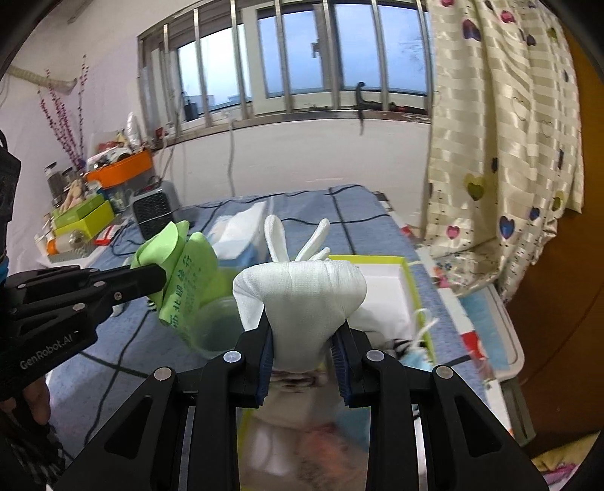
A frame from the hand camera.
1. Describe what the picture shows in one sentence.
A black gripper holds a bunched white cloth item above a cluttered blue surface, with a green item held at the left, a barred window behind and a heart-patterned curtain on the right.
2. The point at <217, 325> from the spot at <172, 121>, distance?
82.3 cm
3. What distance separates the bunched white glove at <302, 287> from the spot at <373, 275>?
23.2 cm
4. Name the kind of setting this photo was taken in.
It is a cluttered indoor room with a barred window.
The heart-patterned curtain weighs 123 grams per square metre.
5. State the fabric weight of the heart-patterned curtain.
The curtain's fabric weight is 123 grams per square metre.
